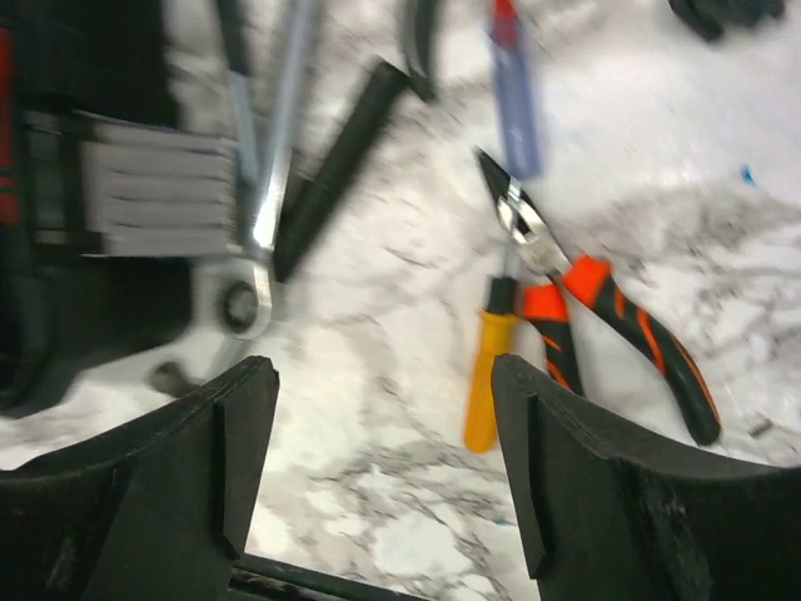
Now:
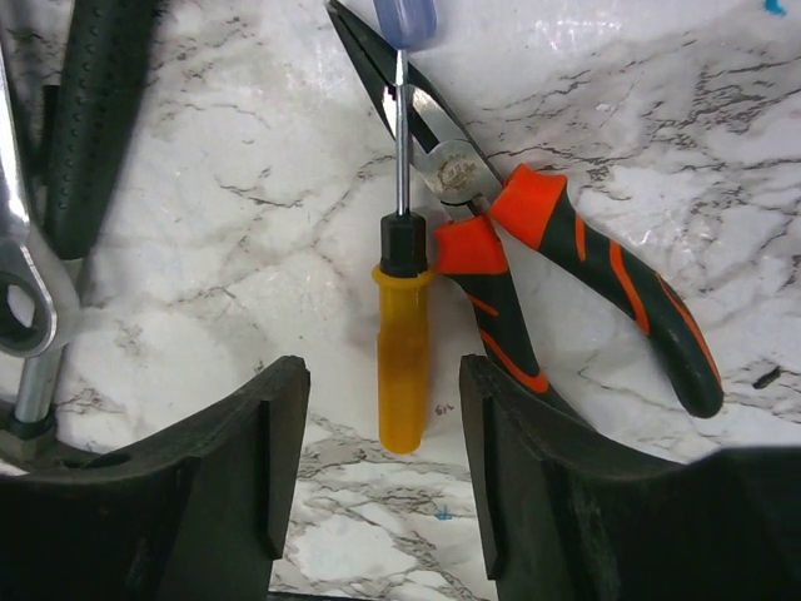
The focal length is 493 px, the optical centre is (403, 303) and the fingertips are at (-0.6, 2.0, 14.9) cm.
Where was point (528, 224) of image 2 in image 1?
[585, 290]
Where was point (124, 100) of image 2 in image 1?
[338, 191]
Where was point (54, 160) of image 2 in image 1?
[295, 221]
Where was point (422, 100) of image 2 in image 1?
[524, 207]
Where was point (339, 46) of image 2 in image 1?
[479, 175]
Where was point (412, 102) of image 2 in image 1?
[517, 208]
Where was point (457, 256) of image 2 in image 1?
[535, 307]
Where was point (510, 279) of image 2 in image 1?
[569, 326]
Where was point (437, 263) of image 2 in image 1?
[521, 311]
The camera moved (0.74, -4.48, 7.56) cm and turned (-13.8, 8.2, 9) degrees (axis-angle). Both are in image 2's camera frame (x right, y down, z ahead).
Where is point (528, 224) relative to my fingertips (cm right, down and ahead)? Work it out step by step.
Same point in image 1: (585, 290)
Lens distortion: small
With the camera's turn undone = (585, 290) rotated by (13.8, -8.2, -9) degrees = (501, 148)
Parallax in y = 148 - 224 = -76 px
Pixels from centre = 148 - 303 = -155 px
Depth = (focal length · move down - pixels from centre · move ahead) / parallax = (493 · (-4.48) - (-155) · 7.56) / (-76) = (-2208.64 - (-1171.8)) / (-76) = -1036.84 / (-76) = 13.6 cm
Right of the camera = (x - centre x) · depth / focal length = (528 - 403) · 13.6 / 493 = 3.4 cm
Down from the camera = (y - centre y) · depth / focal length = (224 - 303) · 13.6 / 493 = -2.2 cm
Offset = (right, down, depth) - fingertips = (3.4, -2.2, 13.6) - (-0.6, 2.0, 14.9) = (4.0, -4.2, -1.3) cm
Between the fingers? no
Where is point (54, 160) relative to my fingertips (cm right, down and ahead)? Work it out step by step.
Same point in image 1: (295, 221)
Lens distortion: small
With the camera's turn undone = (295, 221) rotated by (13.8, -8.2, -9) degrees = (184, 111)
Parallax in x = 184 - 54 = 130 px
Pixels from centre = 184 - 403 = -219 px
Depth = (focal length · move right - pixels from centre · move ahead) / parallax = (493 · 0.74 - (-219) · 7.56) / 130 = (364.82 - (-1655.64)) / 130 = 2020.46 / 130 = 15.5 cm
Right of the camera ≈ -11.2 cm
Down from the camera ≈ -4.5 cm
Offset = (right, down, depth) - fingertips = (-11.2, -4.5, 15.5) - (-0.6, 2.0, 14.9) = (-10.6, -6.5, 0.6) cm
Between the fingers? no
